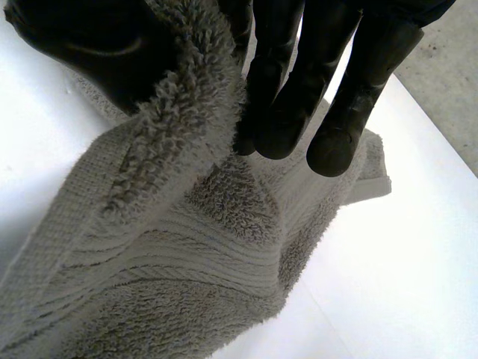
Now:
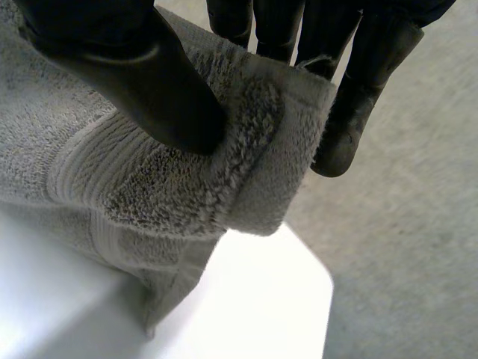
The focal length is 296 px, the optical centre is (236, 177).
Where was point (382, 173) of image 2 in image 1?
out of view
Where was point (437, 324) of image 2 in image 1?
out of view
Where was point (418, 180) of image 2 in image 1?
out of view
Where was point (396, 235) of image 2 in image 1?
out of view
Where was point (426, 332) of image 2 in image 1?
out of view
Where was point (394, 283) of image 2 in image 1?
out of view
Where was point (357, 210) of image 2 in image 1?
out of view
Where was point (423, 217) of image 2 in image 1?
out of view
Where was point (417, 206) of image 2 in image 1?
out of view
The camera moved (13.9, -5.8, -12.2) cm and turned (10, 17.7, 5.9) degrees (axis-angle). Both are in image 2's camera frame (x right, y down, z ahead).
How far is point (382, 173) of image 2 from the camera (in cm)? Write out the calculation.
Same point in image 1: out of view, so can't triangulate
Estimated depth ≈ 67.9 cm
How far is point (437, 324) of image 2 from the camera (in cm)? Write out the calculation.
Same point in image 1: out of view, so can't triangulate
Estimated depth ≈ 71.2 cm
